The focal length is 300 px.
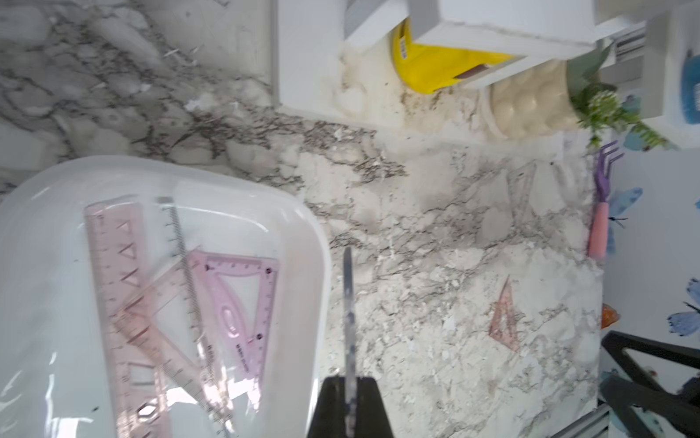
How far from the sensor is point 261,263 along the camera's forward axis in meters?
0.24

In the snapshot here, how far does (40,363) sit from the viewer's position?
0.548 feet

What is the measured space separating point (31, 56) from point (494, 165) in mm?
458

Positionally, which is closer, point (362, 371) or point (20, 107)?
point (20, 107)

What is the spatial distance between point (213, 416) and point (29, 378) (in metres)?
0.11

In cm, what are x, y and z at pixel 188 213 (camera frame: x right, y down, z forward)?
(-11.6, -0.4, 21.1)

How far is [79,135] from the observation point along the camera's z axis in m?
0.18

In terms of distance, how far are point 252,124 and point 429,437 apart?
0.38 meters

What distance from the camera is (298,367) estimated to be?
0.22 metres

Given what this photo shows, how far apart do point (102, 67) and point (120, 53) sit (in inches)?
0.56

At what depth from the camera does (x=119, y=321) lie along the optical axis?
7.38 inches

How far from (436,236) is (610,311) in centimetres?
56.0

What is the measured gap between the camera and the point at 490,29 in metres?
0.14

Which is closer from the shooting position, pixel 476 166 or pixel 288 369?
pixel 288 369

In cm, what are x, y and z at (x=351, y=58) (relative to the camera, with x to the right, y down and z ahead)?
(0.2, -13.5, 26.9)

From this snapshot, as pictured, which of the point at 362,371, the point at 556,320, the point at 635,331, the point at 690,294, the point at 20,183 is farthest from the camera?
the point at 635,331

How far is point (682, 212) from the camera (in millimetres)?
570

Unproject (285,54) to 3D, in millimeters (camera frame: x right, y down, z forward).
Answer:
(-51, -121, 234)

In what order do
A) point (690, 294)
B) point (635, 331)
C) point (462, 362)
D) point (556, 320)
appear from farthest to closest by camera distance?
point (635, 331)
point (690, 294)
point (556, 320)
point (462, 362)

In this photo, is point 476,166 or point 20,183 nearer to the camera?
point 20,183

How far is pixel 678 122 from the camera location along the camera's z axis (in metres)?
0.30

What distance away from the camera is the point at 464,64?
0.806ft

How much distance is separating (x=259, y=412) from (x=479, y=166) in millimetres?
363
